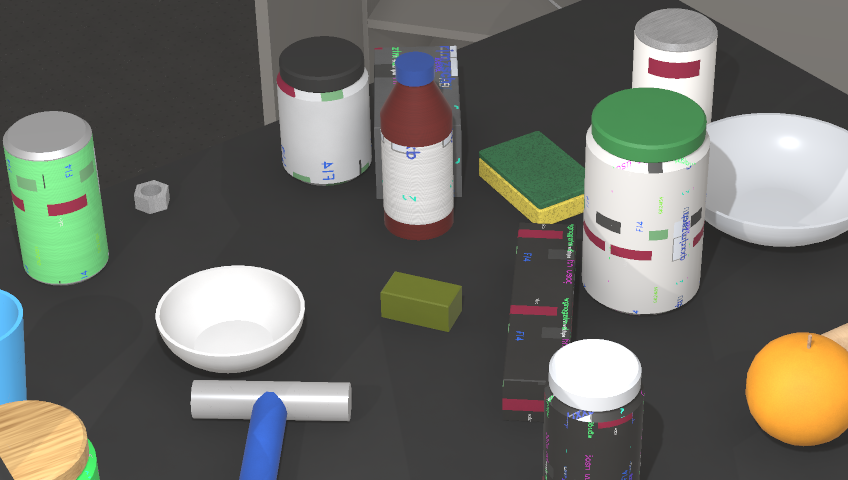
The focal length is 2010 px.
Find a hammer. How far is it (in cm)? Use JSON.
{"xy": [269, 413], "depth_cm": 137.8}
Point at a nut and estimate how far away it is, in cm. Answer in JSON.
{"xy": [152, 197], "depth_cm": 161.6}
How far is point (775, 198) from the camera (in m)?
1.614
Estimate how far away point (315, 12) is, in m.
2.319
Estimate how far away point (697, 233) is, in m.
1.473
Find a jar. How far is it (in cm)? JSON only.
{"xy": [593, 413], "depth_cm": 126.7}
